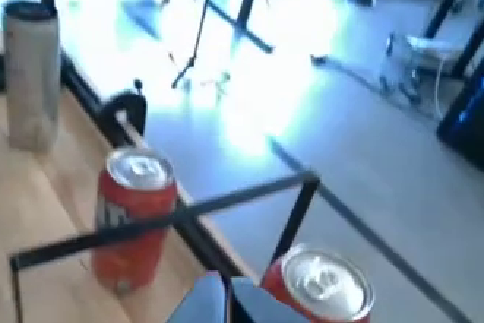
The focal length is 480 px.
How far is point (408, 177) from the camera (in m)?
2.406
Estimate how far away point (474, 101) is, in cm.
261.1
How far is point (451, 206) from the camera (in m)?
2.283
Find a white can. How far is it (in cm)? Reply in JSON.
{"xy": [31, 19], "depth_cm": 46.8}
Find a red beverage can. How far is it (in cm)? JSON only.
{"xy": [315, 279], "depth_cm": 26.5}
